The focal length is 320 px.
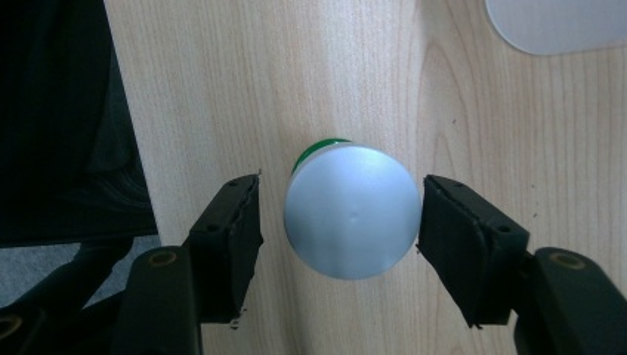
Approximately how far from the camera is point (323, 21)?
134 millimetres

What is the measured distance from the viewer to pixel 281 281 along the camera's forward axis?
0.154 metres

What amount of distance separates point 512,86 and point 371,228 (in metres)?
0.102

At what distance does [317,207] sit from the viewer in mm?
91

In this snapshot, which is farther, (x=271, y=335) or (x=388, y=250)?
(x=271, y=335)

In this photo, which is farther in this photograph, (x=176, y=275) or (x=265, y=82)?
(x=265, y=82)

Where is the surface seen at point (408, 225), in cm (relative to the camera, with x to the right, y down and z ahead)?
(2.8, 1.4, 9.3)

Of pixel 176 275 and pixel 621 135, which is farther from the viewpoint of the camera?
pixel 621 135

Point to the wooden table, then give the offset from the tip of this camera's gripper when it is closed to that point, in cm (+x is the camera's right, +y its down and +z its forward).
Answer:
(222,89), offset (-4.8, -4.4, 2.6)

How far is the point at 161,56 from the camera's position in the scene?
13.6 centimetres

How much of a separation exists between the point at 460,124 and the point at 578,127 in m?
0.055

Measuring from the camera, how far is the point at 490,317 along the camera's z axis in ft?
0.235

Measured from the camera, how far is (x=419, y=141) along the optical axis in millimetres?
144

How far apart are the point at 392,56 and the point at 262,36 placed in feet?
0.184

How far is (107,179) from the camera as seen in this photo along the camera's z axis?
26.9cm

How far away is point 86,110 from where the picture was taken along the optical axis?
224 mm

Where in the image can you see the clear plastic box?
(555, 25)

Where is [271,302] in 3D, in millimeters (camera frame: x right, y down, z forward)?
(-20, 61, 155)

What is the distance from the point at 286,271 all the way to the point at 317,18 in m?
0.114
